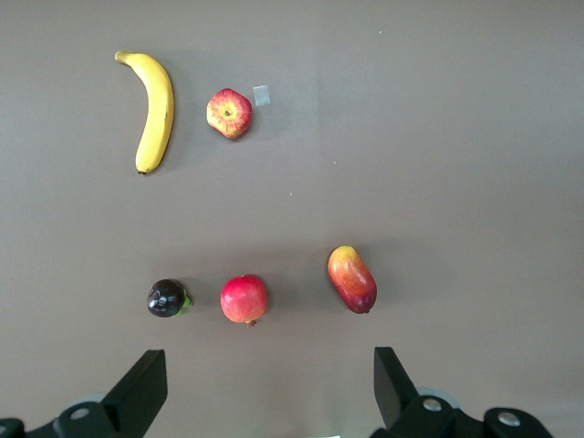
### If a sideways scanning beam hits the oval fruit located at [353, 282] after the apple located at [228, 107], is it travelling toward the right or left?
Right.

### With image x growing to the right, if the target is the apple located at [228, 107] and the gripper is at the oval fruit located at [353, 282], is the error (target x minus gripper x) negative or positive?
Negative.

### Is the small white scrap located at [260, 91] the wrong answer to 'which is more to the left in this image, the small white scrap located at [260, 91] or the banana located at [144, 66]?'
Yes.

### If the camera wanted to lean toward the banana located at [144, 66], which way would it lean, right or left?
Left.

